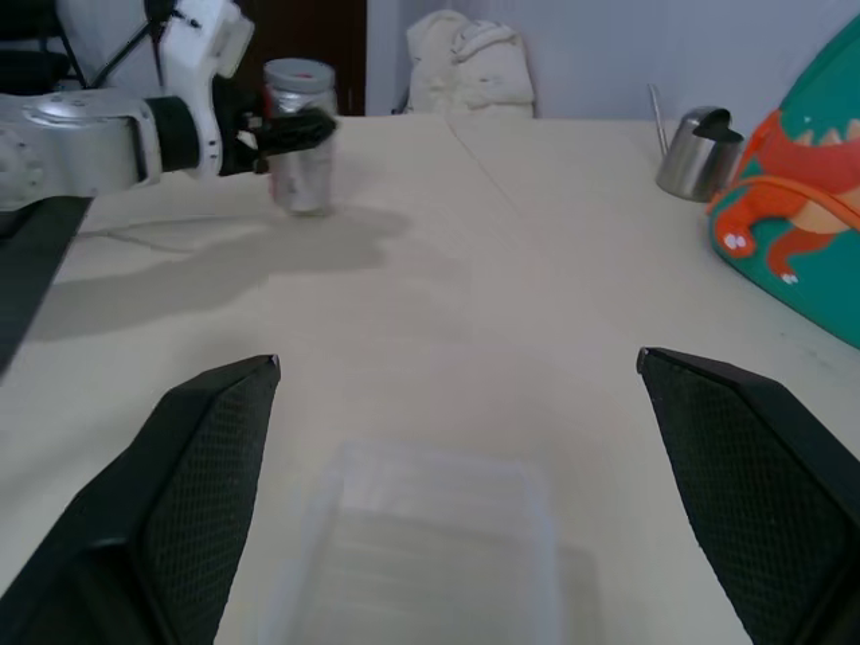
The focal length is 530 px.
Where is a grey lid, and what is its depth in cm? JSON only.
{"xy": [290, 74], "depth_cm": 40.6}
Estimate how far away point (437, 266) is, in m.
0.45
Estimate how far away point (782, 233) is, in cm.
44.7
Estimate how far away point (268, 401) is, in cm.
9.7
